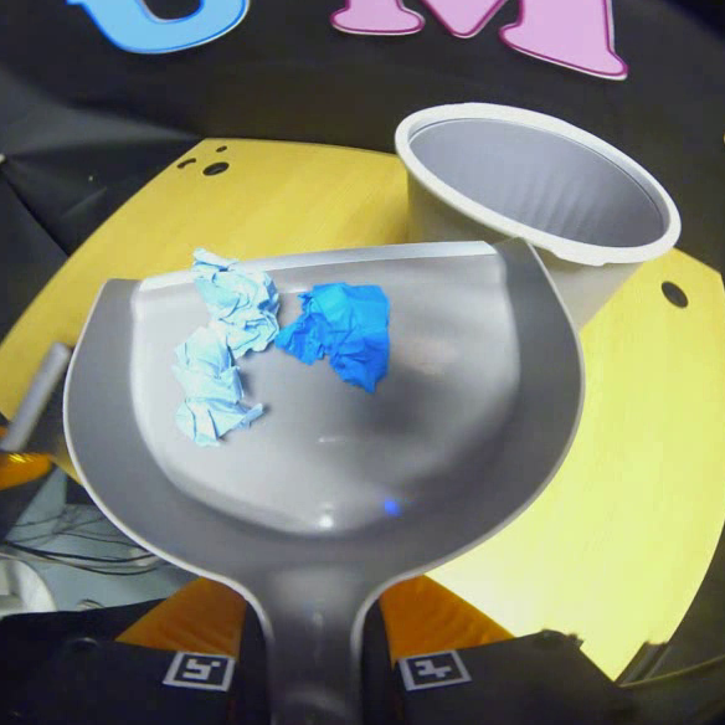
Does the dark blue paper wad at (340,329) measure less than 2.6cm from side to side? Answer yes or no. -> No
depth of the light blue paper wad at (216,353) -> 16.6cm
